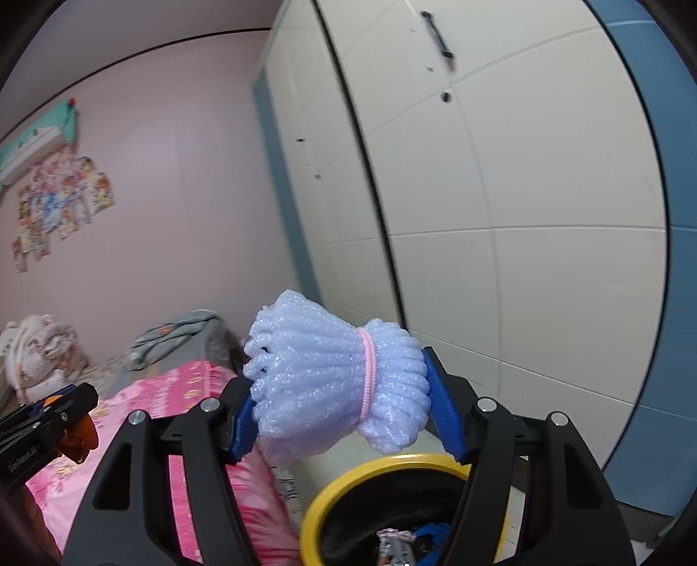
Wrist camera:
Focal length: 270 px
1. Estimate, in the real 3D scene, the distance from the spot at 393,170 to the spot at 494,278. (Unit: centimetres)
The distance is about 38.2 cm.
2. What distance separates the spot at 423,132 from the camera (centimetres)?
Estimated at 52.4 cm.
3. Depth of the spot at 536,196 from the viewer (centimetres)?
Approximately 35.8 cm.
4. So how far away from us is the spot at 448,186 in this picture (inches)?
20.7 in, roughly.
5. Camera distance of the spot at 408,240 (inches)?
The depth is 28.1 in.
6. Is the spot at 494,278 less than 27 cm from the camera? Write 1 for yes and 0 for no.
0
